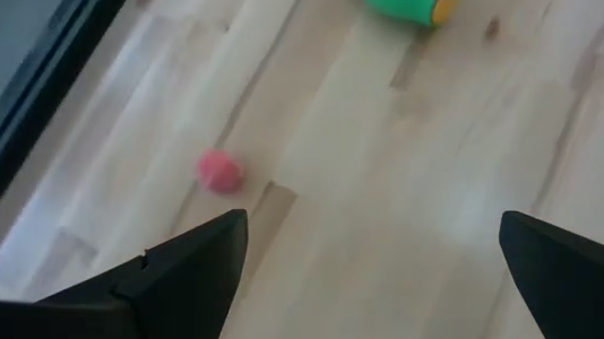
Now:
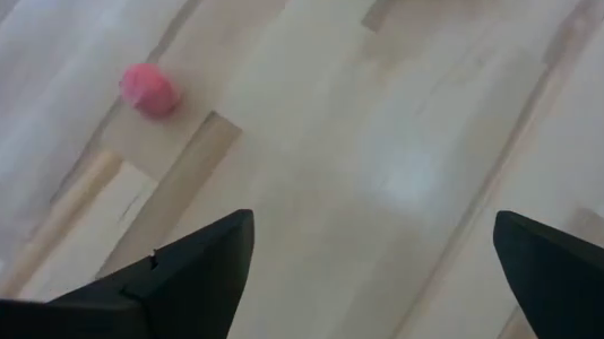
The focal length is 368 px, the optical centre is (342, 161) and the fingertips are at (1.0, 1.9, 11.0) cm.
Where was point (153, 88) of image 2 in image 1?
[221, 171]
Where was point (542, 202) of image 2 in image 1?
[599, 225]
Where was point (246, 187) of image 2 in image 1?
[306, 241]
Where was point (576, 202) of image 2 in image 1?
out of view
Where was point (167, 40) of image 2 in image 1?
[229, 127]
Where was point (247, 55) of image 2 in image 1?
[295, 129]
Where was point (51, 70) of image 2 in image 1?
[144, 166]
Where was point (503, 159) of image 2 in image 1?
[549, 187]
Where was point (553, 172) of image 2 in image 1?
out of view
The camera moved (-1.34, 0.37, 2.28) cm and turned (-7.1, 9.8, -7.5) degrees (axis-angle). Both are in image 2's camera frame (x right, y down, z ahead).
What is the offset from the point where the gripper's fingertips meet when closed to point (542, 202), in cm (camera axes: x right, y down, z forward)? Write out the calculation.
Same point in image 1: (599, 225)
Lens distortion: small
Without the rotation = (599, 225) rotated by (7.1, -9.8, 7.5) degrees = (505, 201)
Shift in x = 505 - 542 = -37 px
Pixels from centre = 505 - 342 = 163 px
Depth = (focal length × move right - pixels from centre × move ahead) / shift = (368 × (-1.34) - 163 × 2.28) / (-37) = (-493.12 - 371.64) / (-37) = -864.76 / (-37) = 23.4 cm
Right of the camera = (x - centre x) × depth / focal length = (542 - 342) × 23.4 / 368 = 12.7 cm
Down from the camera = (y - centre y) × depth / focal length = (202 - 161) × 23.4 / 368 = 2.6 cm
From the fingertips = (right, down, depth) - fingertips = (12.7, 2.6, 23.4) - (1.0, 1.9, 11.0) = (11.7, 0.7, 12.4) cm
Would the fingertips close on that exact spot? no
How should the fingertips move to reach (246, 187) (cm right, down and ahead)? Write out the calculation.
Same point in image 1: (306, 241)
Lens distortion: small
Without the rotation = (306, 241) rotated by (7.1, -9.8, 7.5) degrees = (235, 187)
Shift in x = 235 - 246 = -11 px
Pixels from centre = 235 - 342 = -107 px
Depth = (focal length × move right - pixels from centre × move ahead) / shift = (368 × (-1.34) - (-107) × 2.28) / (-11) = (-493.12 - (-243.96)) / (-11) = -249.16 / (-11) = 22.7 cm
Right of the camera = (x - centre x) × depth / focal length = (246 - 342) × 22.7 / 368 = -5.9 cm
Down from the camera = (y - centre y) × depth / focal length = (187 - 161) × 22.7 / 368 = 1.6 cm
From the fingertips = (right, down, depth) - fingertips = (-5.9, 1.6, 22.7) - (1.0, 1.9, 11.0) = (-6.9, -0.3, 11.7) cm
Would the fingertips close on that exact spot? no
